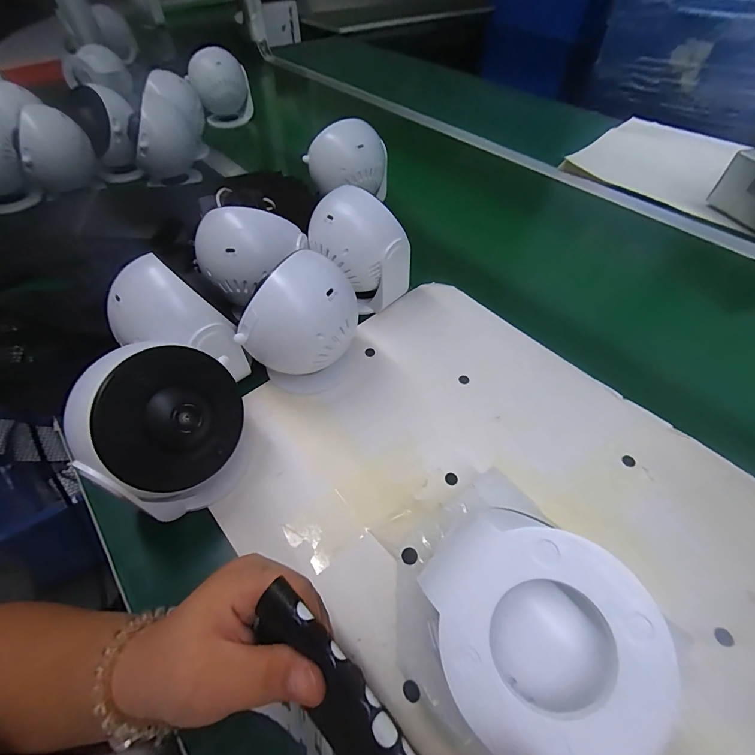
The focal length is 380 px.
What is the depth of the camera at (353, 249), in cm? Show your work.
Opposite edges: (325, 195), (402, 296)
Actual size ~ 13.7 cm
Apparent size = sqrt((402 - 325)**2 + (296 - 195)**2) = 127 px
Depth = focal length * actual size / apparent size = 380 * 13.7 / 127 = 41.0 cm
